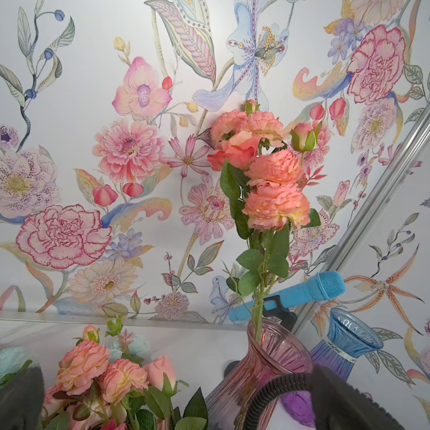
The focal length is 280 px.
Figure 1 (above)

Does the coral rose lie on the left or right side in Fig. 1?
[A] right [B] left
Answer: B
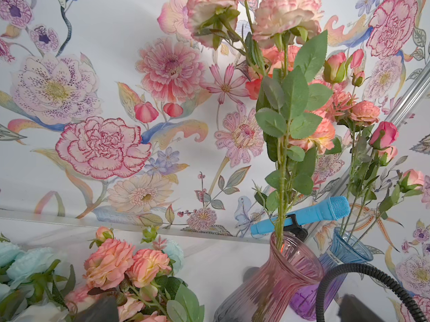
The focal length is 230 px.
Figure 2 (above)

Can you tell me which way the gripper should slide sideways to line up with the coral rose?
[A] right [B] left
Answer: B
